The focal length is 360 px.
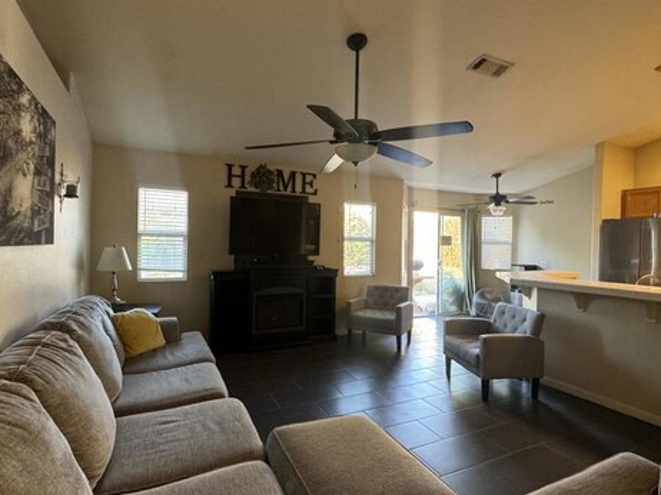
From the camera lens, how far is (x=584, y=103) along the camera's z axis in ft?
13.1

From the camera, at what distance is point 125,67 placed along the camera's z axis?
3000mm

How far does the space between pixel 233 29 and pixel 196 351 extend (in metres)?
2.49

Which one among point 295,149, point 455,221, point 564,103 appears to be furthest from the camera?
point 455,221

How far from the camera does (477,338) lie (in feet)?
12.5

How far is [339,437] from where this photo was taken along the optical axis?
1.55 m

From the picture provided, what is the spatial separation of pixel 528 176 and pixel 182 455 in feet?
22.4

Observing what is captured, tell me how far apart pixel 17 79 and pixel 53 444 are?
1769 mm

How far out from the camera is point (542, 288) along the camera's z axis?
366 cm

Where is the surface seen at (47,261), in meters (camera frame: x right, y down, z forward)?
(-1.98, 0.09, 2.51)

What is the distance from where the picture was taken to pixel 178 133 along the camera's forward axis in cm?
417

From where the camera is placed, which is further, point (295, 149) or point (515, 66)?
point (295, 149)

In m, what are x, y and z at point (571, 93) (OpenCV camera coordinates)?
(2.48, -1.58, 3.75)

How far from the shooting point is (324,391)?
3396 mm

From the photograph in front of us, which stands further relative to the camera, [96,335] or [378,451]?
[96,335]

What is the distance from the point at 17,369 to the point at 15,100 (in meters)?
1.31

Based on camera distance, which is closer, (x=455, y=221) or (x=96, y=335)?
(x=96, y=335)

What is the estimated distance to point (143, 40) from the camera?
2.71 m

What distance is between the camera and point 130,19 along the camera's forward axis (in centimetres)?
249

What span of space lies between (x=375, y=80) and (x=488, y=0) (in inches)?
42.0

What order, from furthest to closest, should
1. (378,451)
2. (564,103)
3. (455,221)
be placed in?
1. (455,221)
2. (564,103)
3. (378,451)

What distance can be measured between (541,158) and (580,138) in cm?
67

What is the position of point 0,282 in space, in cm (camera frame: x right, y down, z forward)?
(-161, 17, 174)
